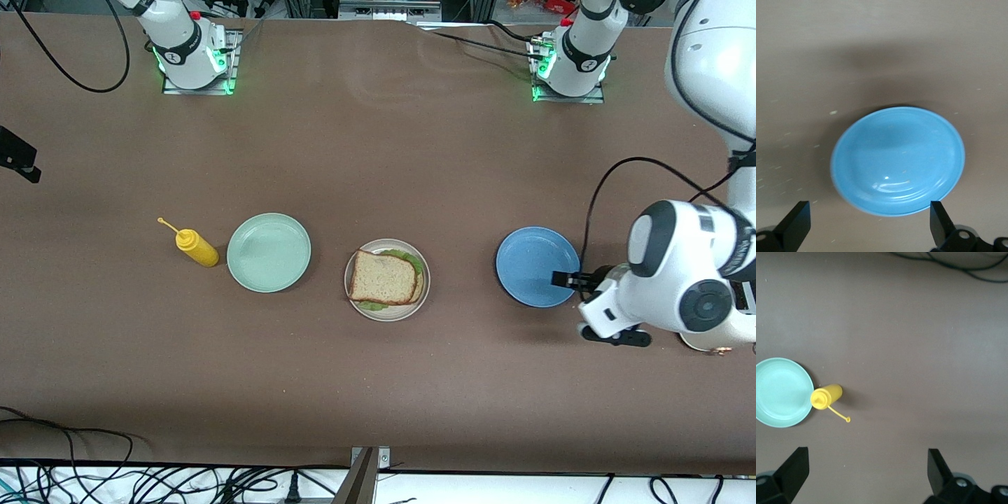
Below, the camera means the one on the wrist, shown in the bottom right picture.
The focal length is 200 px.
(1) How far is the bottle at (x=826, y=398) away from the plate at (x=778, y=392)? Tell me briefly.
Solution: Estimated: 22.7 cm.
(2) Please tell me whether the plate at (x=778, y=392) or the bottle at (x=826, y=398) is farther from the camera. Tell me briefly.
Solution: It would be the plate.
(3) Order the surface at (x=947, y=468) and the surface at (x=863, y=447) by distance to the camera: which is closest? Tell me briefly.
Solution: The surface at (x=947, y=468) is nearer the lens.
